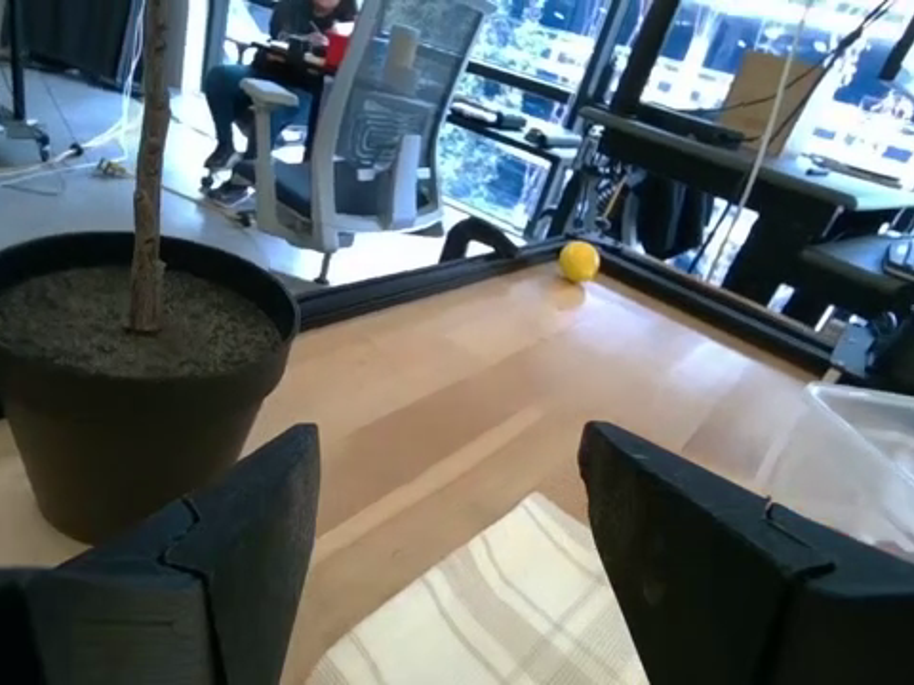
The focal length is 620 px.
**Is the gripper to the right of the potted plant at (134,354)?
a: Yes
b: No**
a

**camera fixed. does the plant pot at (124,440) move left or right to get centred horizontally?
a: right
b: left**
a

